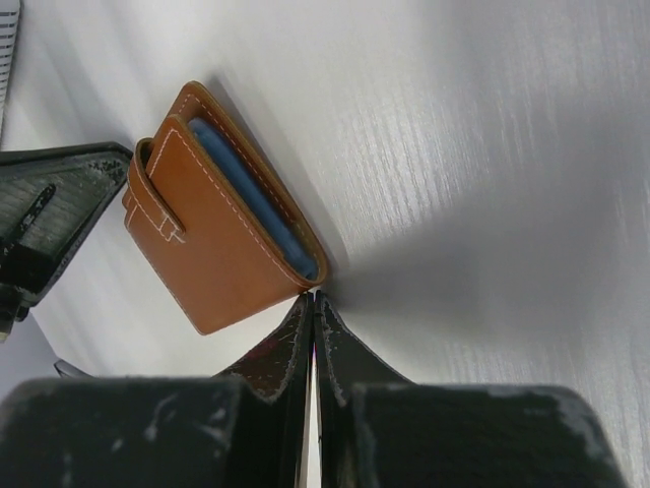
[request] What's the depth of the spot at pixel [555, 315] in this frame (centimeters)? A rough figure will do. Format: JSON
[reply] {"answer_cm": 9}
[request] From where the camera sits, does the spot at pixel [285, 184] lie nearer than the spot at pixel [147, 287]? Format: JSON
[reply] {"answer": true}
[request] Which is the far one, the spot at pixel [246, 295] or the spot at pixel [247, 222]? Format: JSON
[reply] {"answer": "spot at pixel [246, 295]"}
